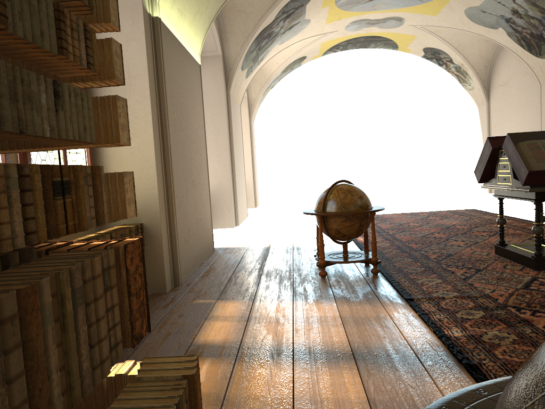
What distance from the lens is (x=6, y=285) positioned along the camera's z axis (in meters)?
1.75

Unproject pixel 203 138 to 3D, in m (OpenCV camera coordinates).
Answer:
(-1.44, -1.56, 9.81)

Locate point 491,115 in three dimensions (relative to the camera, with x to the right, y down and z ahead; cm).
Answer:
(1012, -453, 2181)

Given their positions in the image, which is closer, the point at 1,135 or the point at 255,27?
the point at 1,135

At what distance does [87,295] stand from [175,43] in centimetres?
662

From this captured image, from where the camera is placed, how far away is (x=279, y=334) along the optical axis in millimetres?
4754

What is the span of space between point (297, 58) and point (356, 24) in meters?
3.34

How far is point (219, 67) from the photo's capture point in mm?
14212

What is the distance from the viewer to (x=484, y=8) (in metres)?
16.2

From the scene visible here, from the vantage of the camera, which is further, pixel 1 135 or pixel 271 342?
pixel 271 342

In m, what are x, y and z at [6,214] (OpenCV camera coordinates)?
(-0.89, 0.00, 1.57)

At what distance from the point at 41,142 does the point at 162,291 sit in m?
4.78

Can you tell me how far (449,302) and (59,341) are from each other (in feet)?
14.9

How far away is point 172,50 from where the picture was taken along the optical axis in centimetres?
763

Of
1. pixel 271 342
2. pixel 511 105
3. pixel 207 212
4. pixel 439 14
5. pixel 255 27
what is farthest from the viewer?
pixel 511 105

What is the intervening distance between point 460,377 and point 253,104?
19924 millimetres

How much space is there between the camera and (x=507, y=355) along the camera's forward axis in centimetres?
383

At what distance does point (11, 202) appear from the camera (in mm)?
1609

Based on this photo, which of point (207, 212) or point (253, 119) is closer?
point (207, 212)

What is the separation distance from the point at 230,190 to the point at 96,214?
40.2 ft

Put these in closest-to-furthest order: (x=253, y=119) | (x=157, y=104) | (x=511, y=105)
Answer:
(x=157, y=104) → (x=511, y=105) → (x=253, y=119)

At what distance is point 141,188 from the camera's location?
21.9 feet

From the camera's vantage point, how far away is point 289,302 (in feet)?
19.4
